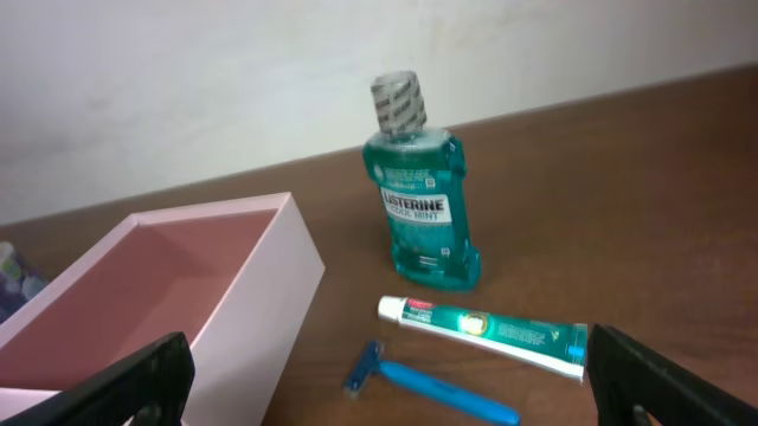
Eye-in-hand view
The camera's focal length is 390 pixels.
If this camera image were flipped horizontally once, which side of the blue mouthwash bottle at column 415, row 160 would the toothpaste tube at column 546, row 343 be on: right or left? Left.
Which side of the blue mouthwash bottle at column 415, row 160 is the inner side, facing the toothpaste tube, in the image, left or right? Right.
